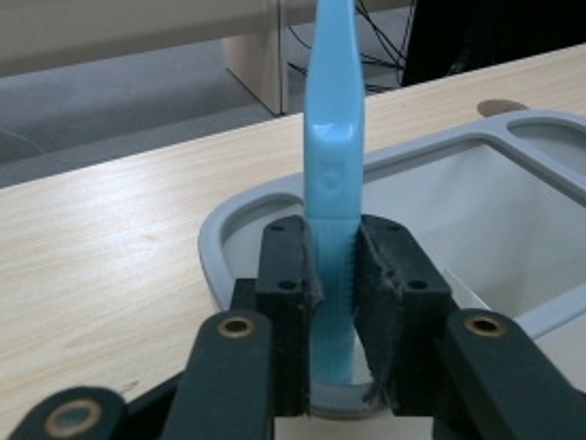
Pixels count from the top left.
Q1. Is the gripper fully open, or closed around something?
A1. The gripper is closed around a long, thin object.

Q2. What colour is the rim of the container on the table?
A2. The container's rim is grey.

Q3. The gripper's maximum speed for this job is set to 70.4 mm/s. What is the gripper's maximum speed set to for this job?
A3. 70.4 mm/s

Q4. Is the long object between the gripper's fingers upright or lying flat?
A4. It is upright.

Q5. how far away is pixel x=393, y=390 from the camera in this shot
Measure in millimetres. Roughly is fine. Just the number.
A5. 78

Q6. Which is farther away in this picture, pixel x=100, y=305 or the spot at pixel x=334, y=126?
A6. pixel x=100, y=305

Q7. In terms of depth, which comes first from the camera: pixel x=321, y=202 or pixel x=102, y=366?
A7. pixel x=321, y=202

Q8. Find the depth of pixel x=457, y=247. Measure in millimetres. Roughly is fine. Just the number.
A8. 196

